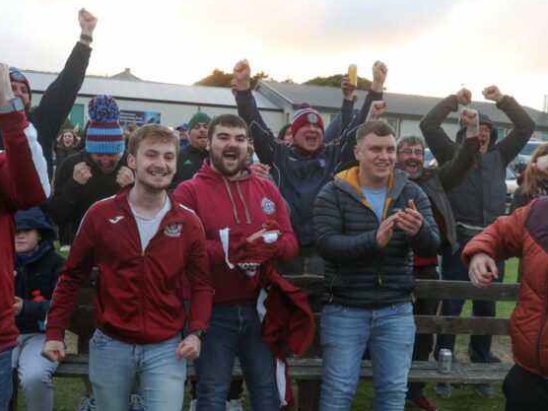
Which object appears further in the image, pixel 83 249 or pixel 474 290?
pixel 474 290

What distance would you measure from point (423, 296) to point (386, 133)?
136 centimetres

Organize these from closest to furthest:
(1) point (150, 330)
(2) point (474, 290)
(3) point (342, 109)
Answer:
1. (1) point (150, 330)
2. (2) point (474, 290)
3. (3) point (342, 109)

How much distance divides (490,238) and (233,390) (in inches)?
106

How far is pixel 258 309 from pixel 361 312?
2.20 ft

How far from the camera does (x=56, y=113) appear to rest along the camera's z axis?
413 cm

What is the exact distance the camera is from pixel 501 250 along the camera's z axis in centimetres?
278

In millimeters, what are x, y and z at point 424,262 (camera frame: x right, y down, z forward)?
(1324, 504, 4861)

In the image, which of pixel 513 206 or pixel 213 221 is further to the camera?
pixel 513 206

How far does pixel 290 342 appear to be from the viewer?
3.49 metres

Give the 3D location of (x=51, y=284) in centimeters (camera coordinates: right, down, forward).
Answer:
(-153, 54, 384)

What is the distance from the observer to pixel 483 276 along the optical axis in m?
2.56

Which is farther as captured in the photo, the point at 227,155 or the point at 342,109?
the point at 342,109

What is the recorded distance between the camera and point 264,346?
3.55m

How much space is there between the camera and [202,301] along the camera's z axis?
3189mm

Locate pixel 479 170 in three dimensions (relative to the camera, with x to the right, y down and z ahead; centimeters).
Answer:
(201, -34, 544)

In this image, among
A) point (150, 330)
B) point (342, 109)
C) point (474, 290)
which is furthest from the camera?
point (342, 109)

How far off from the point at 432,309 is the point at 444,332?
74 centimetres

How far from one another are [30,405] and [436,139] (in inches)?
163

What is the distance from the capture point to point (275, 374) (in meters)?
3.58

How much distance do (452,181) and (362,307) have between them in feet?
7.11

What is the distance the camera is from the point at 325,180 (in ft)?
15.6

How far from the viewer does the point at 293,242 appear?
3.60 metres
